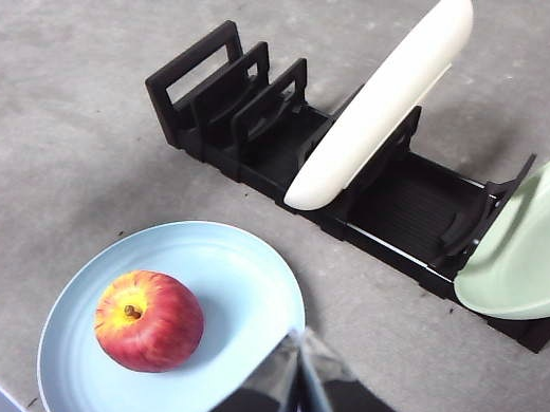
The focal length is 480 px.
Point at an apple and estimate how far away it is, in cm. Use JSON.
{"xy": [149, 320], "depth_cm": 31.9}
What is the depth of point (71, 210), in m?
0.46
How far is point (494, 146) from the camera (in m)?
0.48
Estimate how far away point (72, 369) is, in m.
0.36
